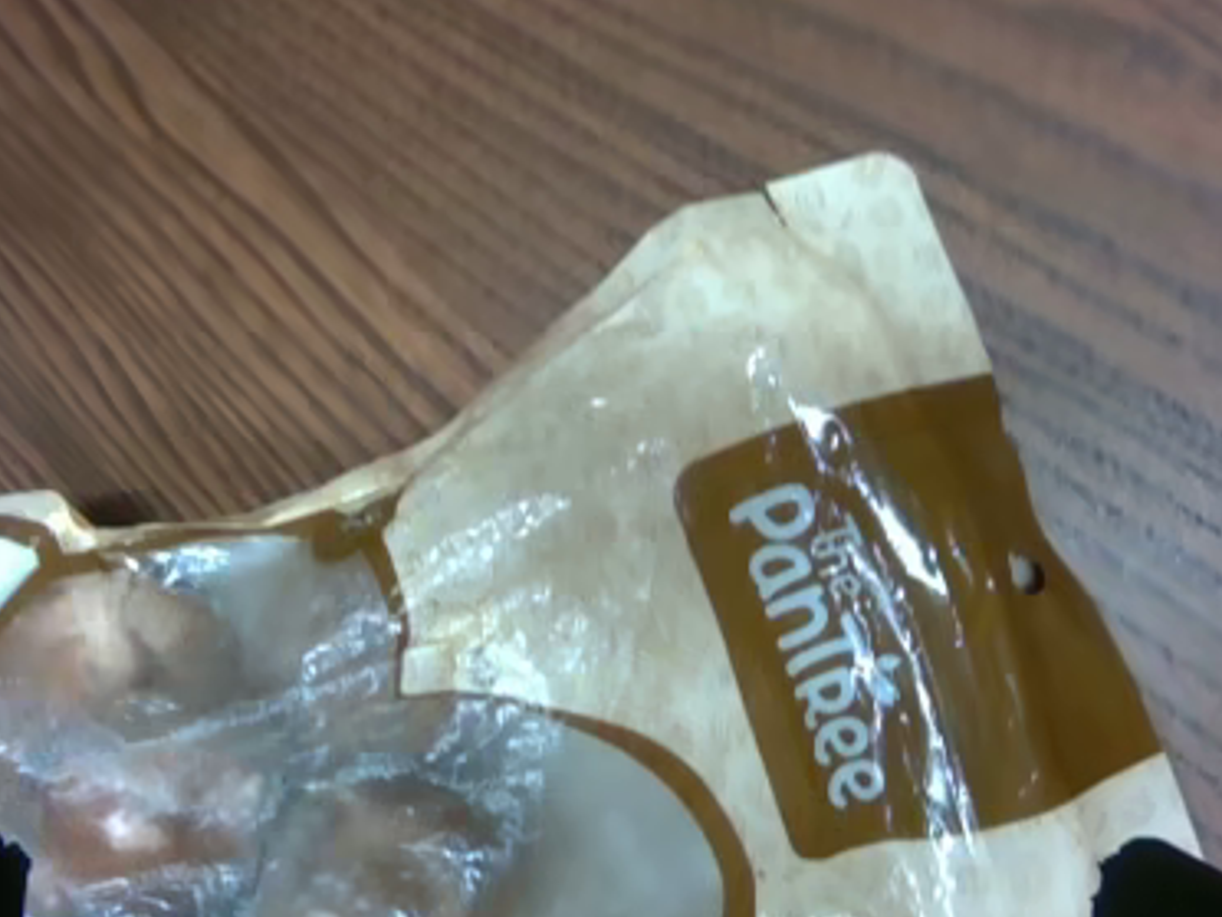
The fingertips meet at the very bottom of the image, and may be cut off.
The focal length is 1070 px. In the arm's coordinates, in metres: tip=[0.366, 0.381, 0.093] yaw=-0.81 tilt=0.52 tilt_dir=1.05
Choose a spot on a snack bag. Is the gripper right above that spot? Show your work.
Snack bag: at (579, 764)
Going straight down, the gripper lands at: (665, 754)
Offset right in the picture: about -0.013 m
Offset up in the picture: about -0.002 m
Picture right, in the arm's axes = (cos(yaw), sin(yaw)) = (cos(-0.81), sin(-0.81)) = (0.689, -0.724)
Picture up, in the arm's axes = (-sin(yaw), cos(yaw)) = (0.724, 0.689)
Move = offset right * picture right + offset up * picture up = -0.013 * (0.689, -0.724) + (-0.002) * (0.724, 0.689) = (-0.010, 0.008) m
Goal = tip + move = (0.366, 0.381) + (-0.010, 0.008) = (0.356, 0.389) m
Length of the move = sqrt((-0.010)^2 + 0.008^2) = 0.013 m
Lined up (within 0.02 m)? 0.013 < 0.02, so yes
